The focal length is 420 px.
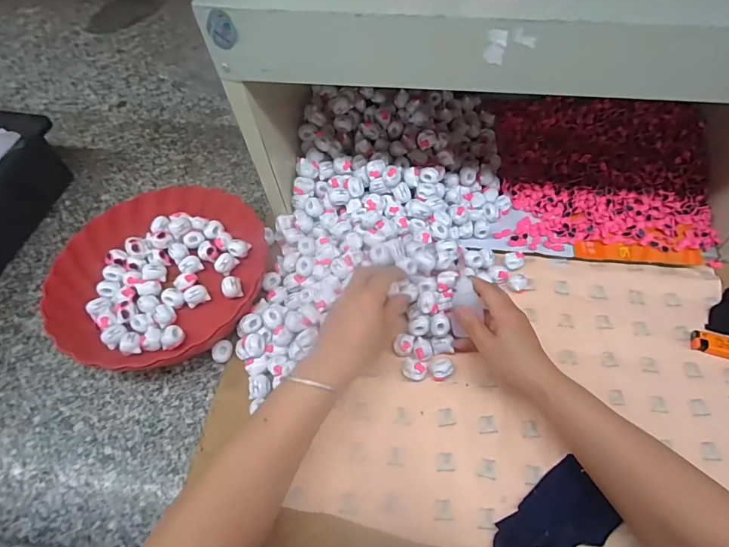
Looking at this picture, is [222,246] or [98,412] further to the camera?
[222,246]

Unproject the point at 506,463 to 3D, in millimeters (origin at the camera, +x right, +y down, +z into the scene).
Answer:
(143, 191, 401)

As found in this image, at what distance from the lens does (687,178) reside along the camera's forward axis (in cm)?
52.4

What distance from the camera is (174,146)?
711mm

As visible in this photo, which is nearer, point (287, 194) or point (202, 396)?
point (202, 396)

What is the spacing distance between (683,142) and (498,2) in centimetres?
37.1

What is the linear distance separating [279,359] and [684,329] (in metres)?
0.461

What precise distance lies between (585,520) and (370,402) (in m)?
0.228

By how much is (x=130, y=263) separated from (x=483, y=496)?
0.486 m

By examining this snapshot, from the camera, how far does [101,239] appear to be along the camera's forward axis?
0.569 m

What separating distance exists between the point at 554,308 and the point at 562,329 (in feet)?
0.097

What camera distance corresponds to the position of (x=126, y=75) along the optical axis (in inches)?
32.52

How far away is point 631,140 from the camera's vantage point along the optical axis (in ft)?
1.912

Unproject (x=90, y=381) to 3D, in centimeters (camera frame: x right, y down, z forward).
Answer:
(-30.1, 12.2, 50.1)

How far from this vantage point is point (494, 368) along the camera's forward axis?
39.8 cm

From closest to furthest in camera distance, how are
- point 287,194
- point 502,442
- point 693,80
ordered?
point 693,80, point 502,442, point 287,194

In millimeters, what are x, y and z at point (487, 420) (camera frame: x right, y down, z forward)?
(130, 155, 425)

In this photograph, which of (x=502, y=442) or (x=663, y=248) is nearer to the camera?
(x=502, y=442)

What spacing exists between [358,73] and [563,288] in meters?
0.338

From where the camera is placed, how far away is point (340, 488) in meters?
0.401

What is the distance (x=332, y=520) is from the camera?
1.261ft

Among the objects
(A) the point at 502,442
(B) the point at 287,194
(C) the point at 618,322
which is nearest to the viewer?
(A) the point at 502,442

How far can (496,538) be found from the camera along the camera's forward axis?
0.361m
